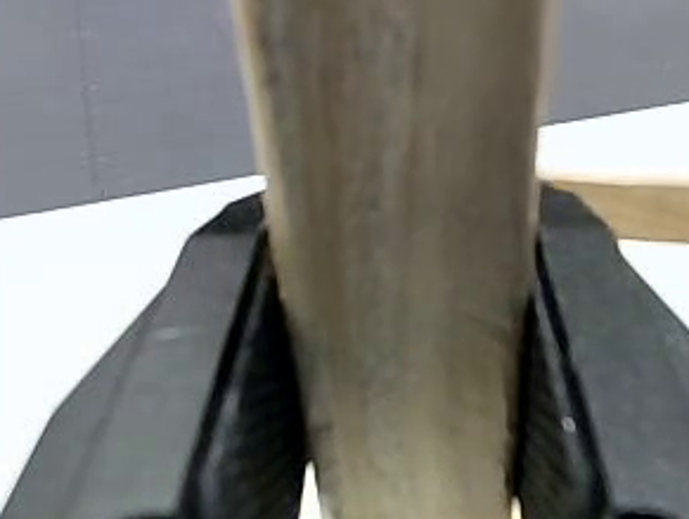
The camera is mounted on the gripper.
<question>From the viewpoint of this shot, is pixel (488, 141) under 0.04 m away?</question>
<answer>no</answer>
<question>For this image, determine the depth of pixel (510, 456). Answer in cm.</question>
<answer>7.7</answer>
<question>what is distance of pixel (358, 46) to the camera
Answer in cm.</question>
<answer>5.6</answer>
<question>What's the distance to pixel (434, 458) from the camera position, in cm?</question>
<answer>7.8</answer>
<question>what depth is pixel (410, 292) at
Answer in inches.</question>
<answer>2.6</answer>
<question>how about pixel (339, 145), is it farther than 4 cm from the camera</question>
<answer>yes</answer>
